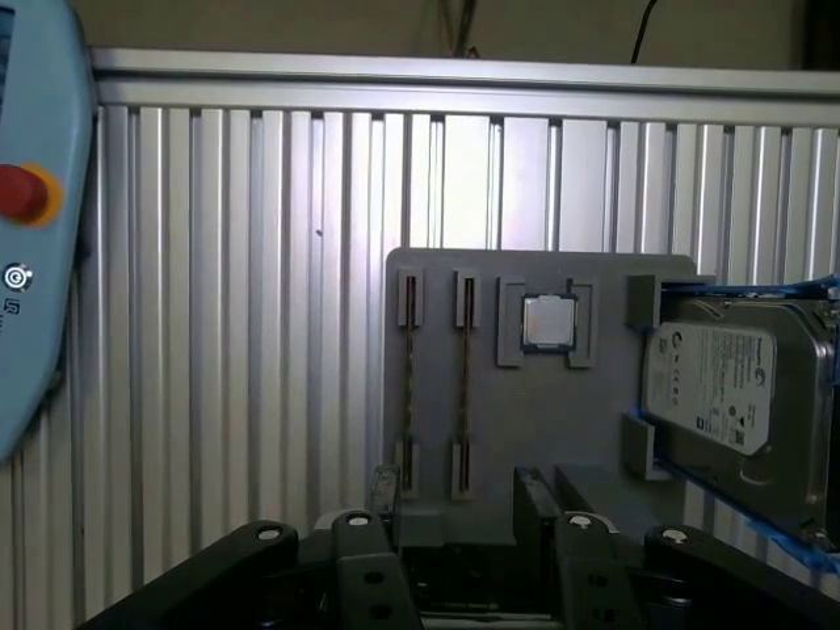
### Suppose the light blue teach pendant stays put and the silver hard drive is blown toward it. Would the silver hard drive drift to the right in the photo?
no

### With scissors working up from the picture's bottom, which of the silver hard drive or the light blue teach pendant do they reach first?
the silver hard drive

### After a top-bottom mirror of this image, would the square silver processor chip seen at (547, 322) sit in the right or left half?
right

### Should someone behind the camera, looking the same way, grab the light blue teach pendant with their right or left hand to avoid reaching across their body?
left

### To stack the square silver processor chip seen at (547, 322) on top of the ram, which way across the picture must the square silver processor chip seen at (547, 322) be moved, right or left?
left

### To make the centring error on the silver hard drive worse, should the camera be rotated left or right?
left

